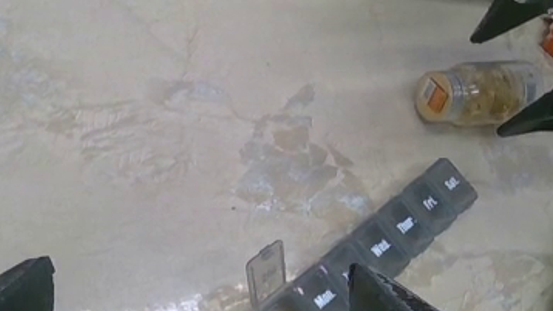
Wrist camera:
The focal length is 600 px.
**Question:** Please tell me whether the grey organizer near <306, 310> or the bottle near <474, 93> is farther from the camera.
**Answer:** My answer is the bottle.

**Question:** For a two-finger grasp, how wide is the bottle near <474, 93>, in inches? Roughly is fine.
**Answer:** 2 in, roughly.

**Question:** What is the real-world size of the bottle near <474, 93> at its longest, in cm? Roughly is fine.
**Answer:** around 10 cm

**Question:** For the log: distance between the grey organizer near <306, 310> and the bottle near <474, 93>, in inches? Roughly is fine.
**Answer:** About 9 in.

